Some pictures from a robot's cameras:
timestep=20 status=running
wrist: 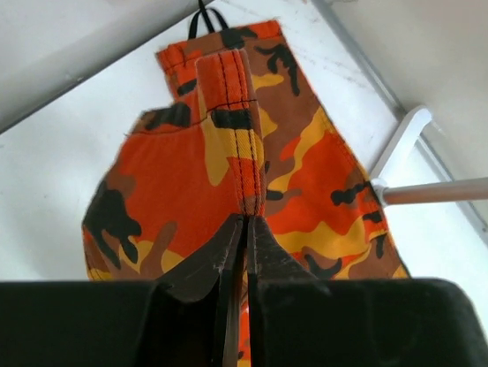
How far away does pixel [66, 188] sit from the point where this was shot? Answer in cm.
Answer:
Around 37 cm
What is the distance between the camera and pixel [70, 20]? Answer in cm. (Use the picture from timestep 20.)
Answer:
Around 37 cm
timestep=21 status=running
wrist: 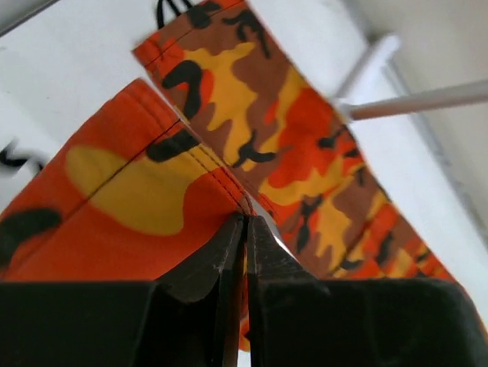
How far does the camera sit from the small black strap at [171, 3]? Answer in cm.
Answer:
Around 46 cm
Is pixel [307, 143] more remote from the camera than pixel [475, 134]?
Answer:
Nope
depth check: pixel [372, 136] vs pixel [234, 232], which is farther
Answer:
Pixel [372, 136]
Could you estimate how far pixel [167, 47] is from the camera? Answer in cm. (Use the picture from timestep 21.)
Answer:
Around 45 cm
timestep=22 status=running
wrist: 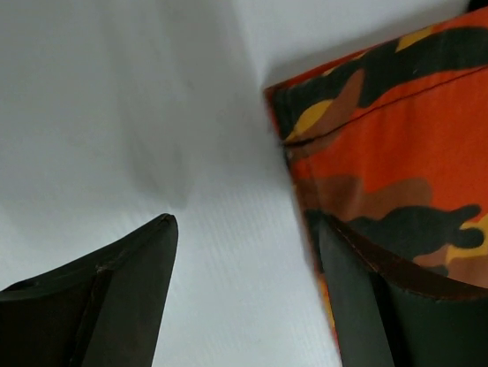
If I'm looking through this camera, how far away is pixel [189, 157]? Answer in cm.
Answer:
Around 15 cm
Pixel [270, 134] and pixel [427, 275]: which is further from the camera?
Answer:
Pixel [270, 134]
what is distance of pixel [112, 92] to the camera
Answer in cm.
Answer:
Around 14 cm
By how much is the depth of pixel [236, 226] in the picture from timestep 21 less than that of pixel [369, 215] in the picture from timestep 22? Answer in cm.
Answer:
4 cm
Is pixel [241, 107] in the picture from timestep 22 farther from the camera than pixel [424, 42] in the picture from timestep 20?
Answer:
Nope
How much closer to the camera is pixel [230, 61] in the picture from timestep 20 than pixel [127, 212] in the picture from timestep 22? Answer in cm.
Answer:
3 cm
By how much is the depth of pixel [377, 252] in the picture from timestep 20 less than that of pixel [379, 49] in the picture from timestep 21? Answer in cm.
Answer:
9 cm
